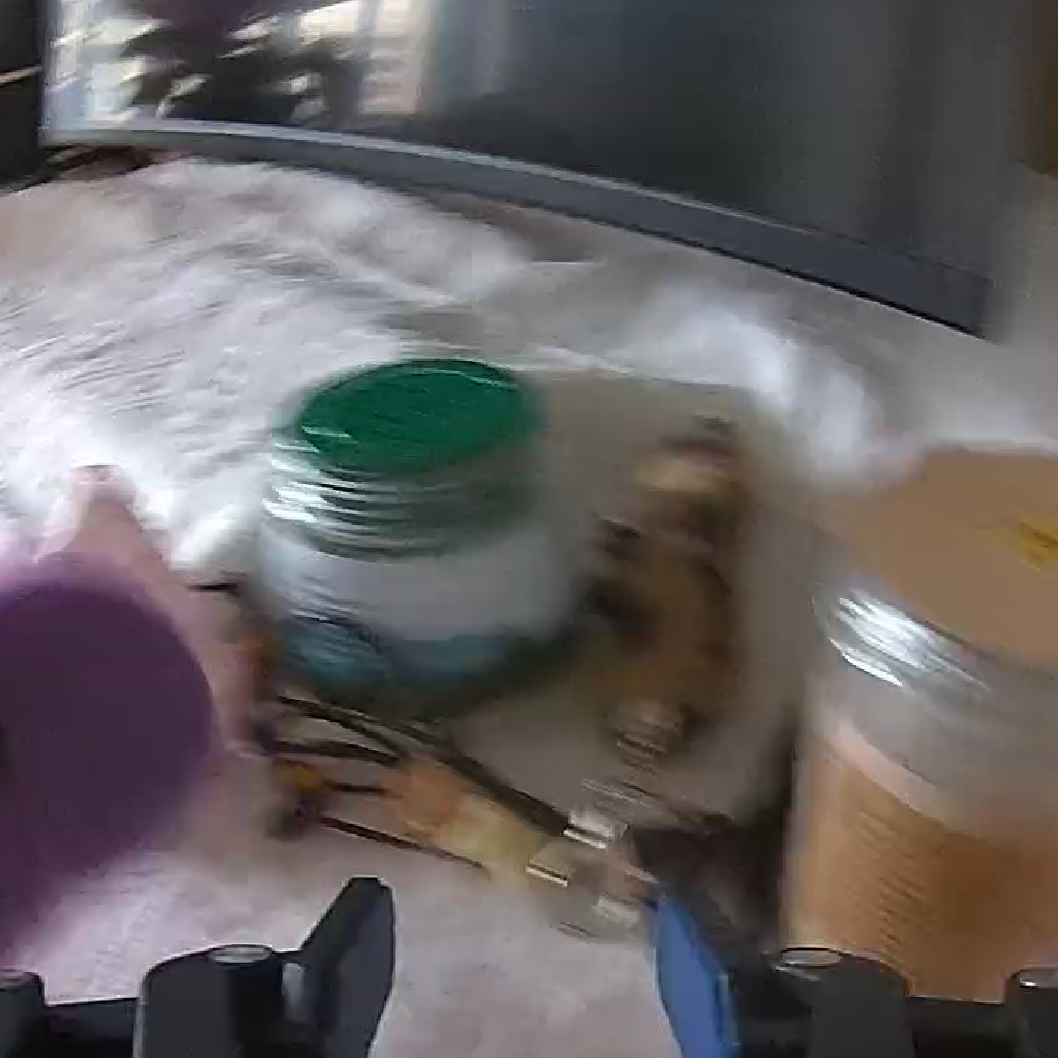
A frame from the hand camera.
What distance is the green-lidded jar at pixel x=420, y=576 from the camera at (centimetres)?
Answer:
About 25.5 centimetres
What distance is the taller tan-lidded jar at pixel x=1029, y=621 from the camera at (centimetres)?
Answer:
About 15.7 centimetres
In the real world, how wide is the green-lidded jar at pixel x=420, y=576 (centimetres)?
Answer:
About 7.6 centimetres
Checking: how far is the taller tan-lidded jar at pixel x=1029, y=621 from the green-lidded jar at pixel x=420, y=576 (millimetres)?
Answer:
About 142 millimetres
